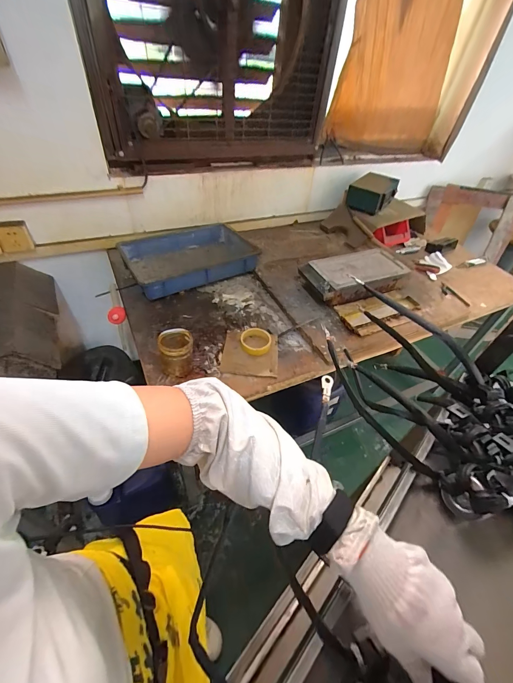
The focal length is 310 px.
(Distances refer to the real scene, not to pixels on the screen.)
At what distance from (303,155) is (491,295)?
38.75 inches

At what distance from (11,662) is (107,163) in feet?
4.194

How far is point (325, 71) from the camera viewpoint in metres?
1.240

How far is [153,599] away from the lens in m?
0.393

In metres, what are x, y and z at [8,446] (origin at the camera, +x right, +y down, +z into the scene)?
(-0.130, 0.055, 0.161)

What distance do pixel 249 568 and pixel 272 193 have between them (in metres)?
1.581

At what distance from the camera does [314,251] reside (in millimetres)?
1346

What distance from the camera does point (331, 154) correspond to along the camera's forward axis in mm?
1517

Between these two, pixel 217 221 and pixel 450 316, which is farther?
pixel 217 221

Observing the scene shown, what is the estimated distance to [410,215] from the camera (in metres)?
1.445

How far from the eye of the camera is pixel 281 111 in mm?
1175

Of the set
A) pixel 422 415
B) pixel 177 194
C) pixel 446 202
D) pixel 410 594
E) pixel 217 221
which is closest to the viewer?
pixel 410 594

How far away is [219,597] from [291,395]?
2.657 ft

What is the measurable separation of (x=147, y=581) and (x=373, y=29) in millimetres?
1987

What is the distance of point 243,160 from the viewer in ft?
4.098

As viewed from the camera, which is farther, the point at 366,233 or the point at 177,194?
the point at 366,233

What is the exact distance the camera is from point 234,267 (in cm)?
112.6

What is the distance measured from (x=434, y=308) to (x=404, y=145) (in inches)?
43.00

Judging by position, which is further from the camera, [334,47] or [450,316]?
[334,47]

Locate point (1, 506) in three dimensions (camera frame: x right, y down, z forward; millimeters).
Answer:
(-131, 85, 158)

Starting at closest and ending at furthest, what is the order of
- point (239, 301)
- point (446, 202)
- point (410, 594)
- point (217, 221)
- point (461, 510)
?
1. point (410, 594)
2. point (461, 510)
3. point (239, 301)
4. point (217, 221)
5. point (446, 202)

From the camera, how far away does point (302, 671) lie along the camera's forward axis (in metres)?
0.319

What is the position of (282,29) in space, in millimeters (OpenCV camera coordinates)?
(107, -1297, 1275)
